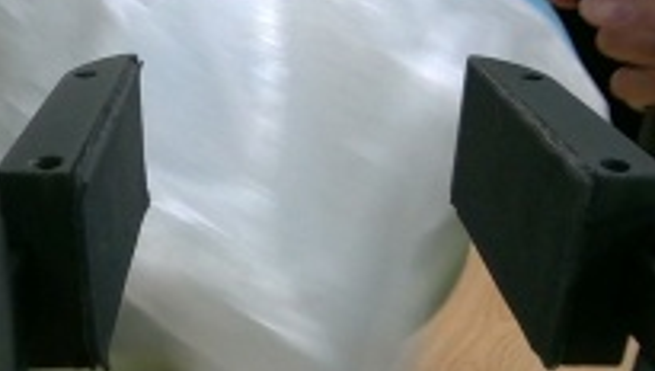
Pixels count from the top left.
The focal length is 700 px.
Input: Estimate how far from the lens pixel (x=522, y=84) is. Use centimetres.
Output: 11.0 cm
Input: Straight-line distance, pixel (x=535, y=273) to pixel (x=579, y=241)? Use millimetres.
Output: 12 mm
